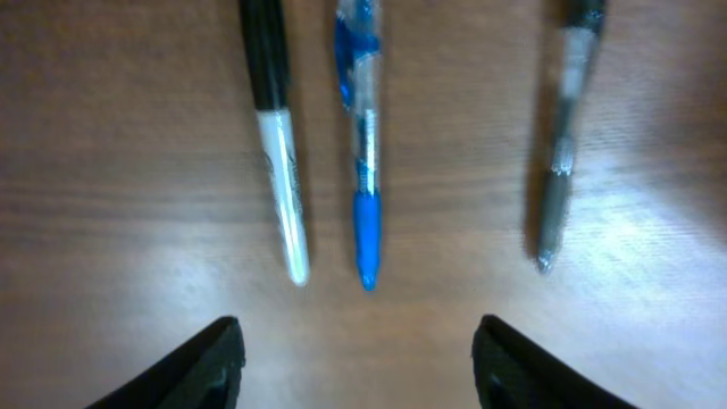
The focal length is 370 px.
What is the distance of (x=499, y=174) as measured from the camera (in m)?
0.16

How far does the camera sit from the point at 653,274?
19.3 cm

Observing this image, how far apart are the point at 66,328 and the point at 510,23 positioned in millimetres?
265

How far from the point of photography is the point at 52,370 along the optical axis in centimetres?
21.9

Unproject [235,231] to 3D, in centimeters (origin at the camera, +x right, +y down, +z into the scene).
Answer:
(-6.0, 1.2, 17.3)

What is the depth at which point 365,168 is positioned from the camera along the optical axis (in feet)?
0.49

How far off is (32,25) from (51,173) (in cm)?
5.9

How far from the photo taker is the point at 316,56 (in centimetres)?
13.7

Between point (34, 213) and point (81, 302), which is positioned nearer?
point (34, 213)

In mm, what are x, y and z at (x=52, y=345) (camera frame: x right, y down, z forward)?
(-178, 80, 208)

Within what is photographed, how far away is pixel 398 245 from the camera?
0.590ft

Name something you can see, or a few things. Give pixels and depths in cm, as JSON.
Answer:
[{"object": "grey pen", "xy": [559, 159], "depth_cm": 15.2}, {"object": "black-and-white marker", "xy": [278, 159], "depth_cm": 14.5}, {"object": "blue pen", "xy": [362, 170], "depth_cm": 15.2}]

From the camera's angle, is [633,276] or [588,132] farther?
[633,276]

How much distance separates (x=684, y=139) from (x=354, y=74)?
144 millimetres

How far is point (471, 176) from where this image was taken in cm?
16.2

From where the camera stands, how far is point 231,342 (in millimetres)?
88

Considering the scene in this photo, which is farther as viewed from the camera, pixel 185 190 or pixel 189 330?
pixel 189 330

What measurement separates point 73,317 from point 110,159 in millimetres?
104
